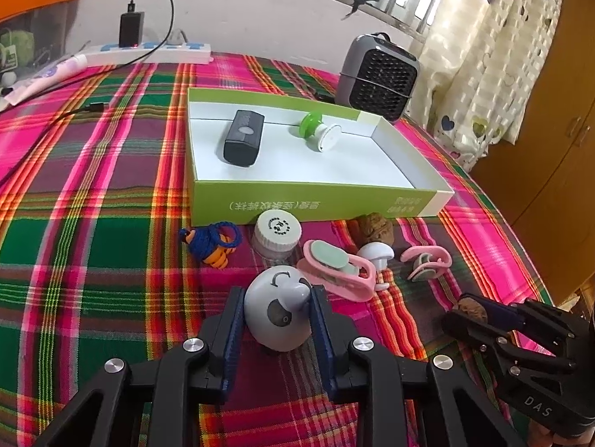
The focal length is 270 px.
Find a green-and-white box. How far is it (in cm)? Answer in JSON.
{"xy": [374, 170], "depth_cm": 26.9}
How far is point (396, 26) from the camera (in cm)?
54.4
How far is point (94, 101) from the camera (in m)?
0.233
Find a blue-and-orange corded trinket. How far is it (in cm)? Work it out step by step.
Location: (210, 246)
Edges: (189, 251), (241, 242)
Size in pixels = sqrt((241 - 189)^2 + (251 - 242)^2) = 53 px
Real size: about 2.8 cm
Distance = focal length * real size / size in pixels = 270 * 2.8 / 53 = 14.3 cm
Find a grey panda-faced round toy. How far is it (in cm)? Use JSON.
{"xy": [275, 303], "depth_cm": 10.9}
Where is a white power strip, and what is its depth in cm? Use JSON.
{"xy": [189, 53], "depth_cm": 36.5}
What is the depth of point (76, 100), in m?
0.228
